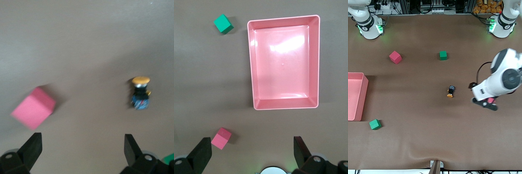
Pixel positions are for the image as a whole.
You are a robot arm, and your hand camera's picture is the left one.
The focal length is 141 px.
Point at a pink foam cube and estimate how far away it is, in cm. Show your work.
Pixel: (33, 112)
Edges: (21, 122), (48, 95)
Size in the image = sqrt((48 - 21)^2 + (122 - 95)^2) = 38 px
True size: about 8.2 cm
Depth = focal length * true size / size in the image = 141 * 8.2 / 38 = 30.4 cm
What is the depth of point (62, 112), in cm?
36.3
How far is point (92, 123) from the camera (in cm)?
38.2
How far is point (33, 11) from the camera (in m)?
0.286
